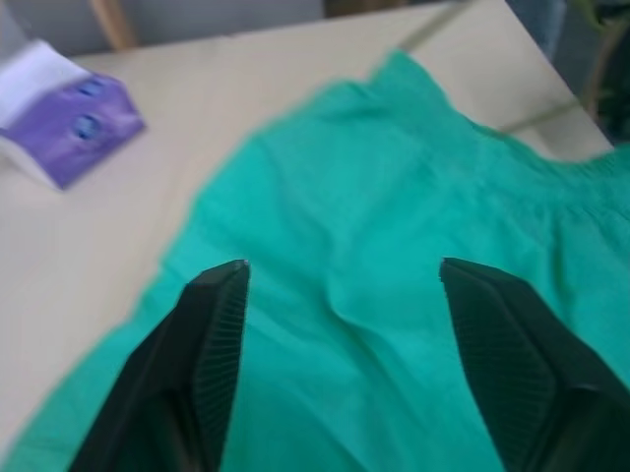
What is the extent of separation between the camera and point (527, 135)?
328 mm

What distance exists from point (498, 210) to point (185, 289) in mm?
225

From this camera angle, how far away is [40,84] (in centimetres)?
42.0

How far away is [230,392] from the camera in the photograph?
0.079 m

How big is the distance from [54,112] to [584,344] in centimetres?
47.1

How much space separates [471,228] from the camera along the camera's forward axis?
0.798 ft

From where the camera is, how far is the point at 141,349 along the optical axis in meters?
0.067

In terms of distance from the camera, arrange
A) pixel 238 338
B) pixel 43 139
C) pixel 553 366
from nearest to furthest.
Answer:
pixel 553 366
pixel 238 338
pixel 43 139

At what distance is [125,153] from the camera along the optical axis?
0.423 meters

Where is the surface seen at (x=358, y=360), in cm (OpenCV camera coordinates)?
(2.0, 5.9, 18.8)

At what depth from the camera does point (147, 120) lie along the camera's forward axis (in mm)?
462

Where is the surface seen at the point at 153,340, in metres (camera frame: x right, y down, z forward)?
(-0.029, 0.018, 0.068)

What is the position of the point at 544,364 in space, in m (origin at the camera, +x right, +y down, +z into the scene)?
(0.036, 0.020, 0.061)

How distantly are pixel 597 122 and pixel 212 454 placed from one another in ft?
1.279

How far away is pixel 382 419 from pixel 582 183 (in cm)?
22.2

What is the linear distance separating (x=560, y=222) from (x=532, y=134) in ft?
0.390

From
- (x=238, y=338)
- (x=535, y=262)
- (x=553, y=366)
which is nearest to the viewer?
(x=553, y=366)

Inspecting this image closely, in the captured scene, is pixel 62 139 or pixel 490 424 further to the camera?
pixel 62 139

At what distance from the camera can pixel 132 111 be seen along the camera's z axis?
44.0cm

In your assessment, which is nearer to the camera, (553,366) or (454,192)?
(553,366)

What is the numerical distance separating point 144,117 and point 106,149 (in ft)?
0.223

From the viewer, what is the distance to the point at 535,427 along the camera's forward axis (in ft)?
0.215

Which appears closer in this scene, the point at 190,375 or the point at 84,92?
the point at 190,375
